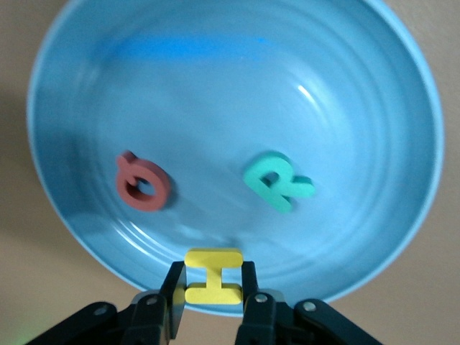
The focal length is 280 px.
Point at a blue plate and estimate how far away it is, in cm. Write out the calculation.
Pixel: (237, 86)
Endpoints: (32, 152), (443, 152)
Size in pixels = 443 − 32 = 411 px
Physical size ≈ 19.2 cm
Distance = focal length × physical size / size in pixels = 280 × 19.2 / 411 = 13.1 cm
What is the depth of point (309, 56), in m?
0.12
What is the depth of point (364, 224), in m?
0.15
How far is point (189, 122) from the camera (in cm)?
14.4
